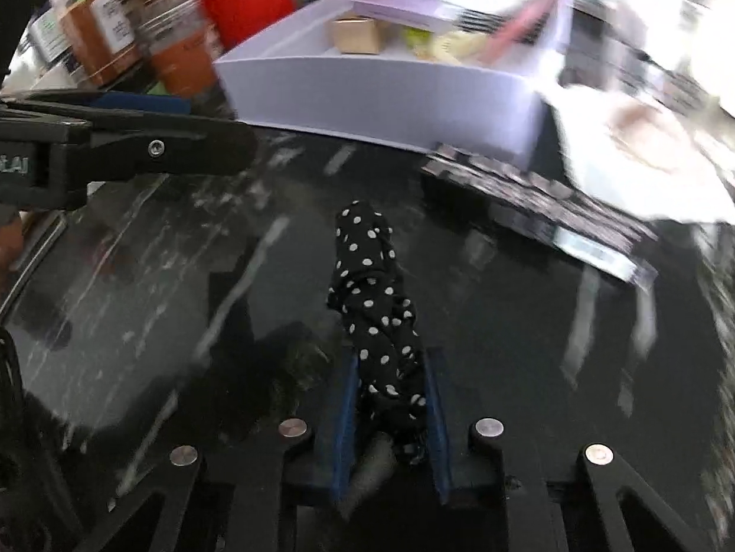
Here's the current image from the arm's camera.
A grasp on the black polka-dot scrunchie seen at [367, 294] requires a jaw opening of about 2.4 cm.
